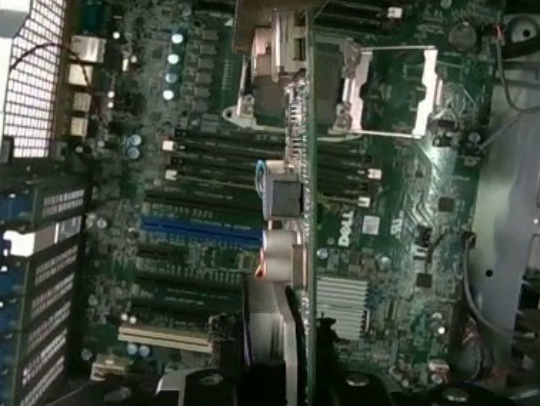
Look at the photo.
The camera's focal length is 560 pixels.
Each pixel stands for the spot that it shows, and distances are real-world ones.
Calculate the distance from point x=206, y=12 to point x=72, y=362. 11.0 inches
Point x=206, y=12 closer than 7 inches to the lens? no
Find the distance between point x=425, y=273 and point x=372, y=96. 5.4 inches
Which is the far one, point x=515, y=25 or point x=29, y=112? point x=515, y=25
